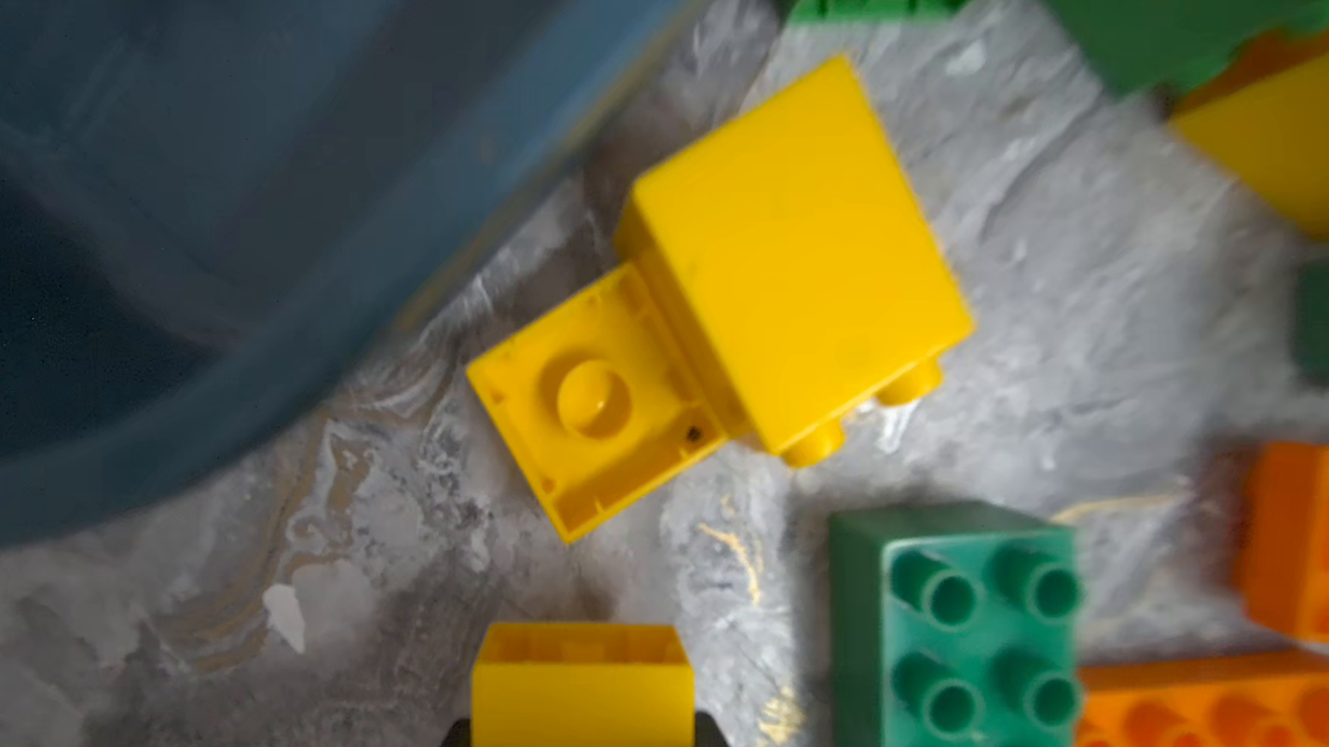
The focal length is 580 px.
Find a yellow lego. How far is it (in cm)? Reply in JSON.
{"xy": [776, 306], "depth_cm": 7.6}
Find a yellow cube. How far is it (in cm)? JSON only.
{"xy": [1262, 120], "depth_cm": 9.5}
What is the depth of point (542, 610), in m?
0.11
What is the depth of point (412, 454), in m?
0.11
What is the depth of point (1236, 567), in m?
0.11
